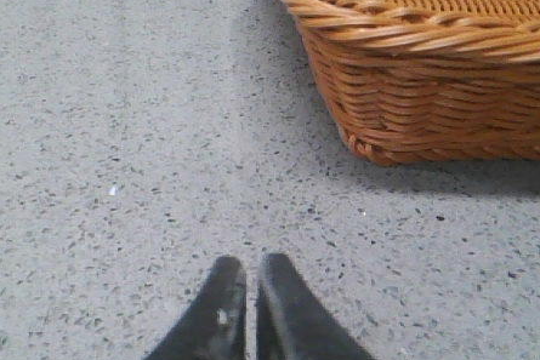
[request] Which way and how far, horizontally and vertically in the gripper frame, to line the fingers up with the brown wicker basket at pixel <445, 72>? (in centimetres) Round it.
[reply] To line the gripper up with the brown wicker basket at pixel <445, 72> in its own frame, it should move 6 centimetres to the right and 3 centimetres up.
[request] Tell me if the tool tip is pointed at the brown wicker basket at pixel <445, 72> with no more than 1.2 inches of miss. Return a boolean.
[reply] False
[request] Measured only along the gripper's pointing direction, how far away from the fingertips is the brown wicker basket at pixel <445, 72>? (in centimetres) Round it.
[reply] Along the tool axis, the brown wicker basket at pixel <445, 72> sits beyond the tool tip by 8 centimetres.
